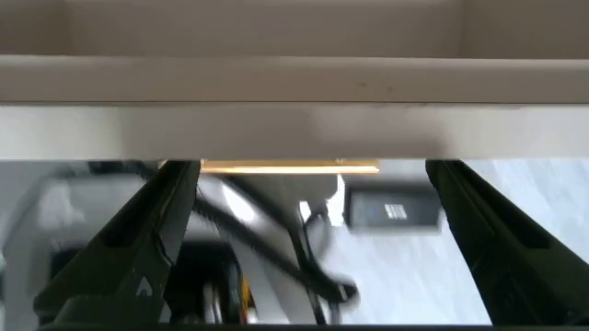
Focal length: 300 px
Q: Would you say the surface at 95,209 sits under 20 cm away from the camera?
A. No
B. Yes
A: A.
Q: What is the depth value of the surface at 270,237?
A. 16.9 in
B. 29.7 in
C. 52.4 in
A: A.
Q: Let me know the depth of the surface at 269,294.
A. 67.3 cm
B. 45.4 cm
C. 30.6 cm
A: B.
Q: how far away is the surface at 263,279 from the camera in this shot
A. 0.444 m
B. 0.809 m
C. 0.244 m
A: A.
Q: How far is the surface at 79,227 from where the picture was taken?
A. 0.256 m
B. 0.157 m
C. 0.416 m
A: C.
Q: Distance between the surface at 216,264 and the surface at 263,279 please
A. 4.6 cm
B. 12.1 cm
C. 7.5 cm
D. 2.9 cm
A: C.
